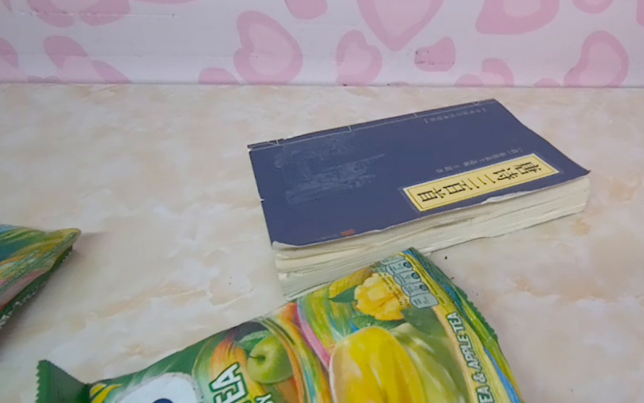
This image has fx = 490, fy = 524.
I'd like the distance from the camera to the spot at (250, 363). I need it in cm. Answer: About 19.8 centimetres
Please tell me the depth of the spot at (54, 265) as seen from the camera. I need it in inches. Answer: About 11.6 inches
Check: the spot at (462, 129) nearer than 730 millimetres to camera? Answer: Yep
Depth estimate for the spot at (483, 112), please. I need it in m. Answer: About 0.350 metres
